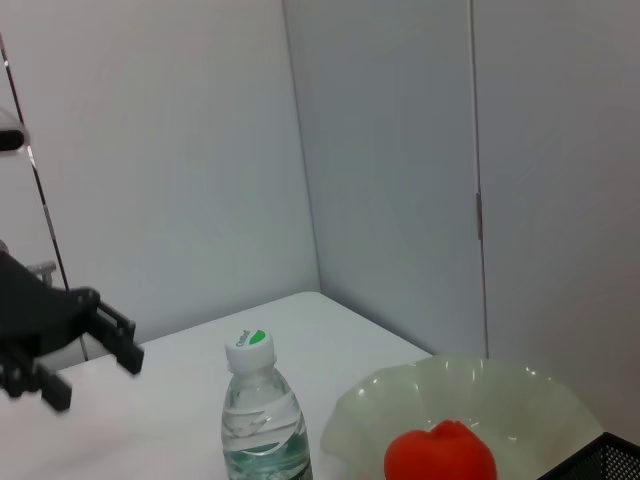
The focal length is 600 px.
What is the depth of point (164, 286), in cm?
86.2
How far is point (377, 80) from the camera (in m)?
0.684
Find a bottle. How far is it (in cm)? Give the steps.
Location: (261, 410)
Edges: (222, 412), (298, 402)
Apparent span = sqrt((298 - 222)^2 + (412 - 402)^2) = 77 px
True span: about 5.2 cm
Distance = focal length * true span / apparent span = 600 * 5.2 / 77 = 40.5 cm
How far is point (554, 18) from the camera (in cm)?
45.6
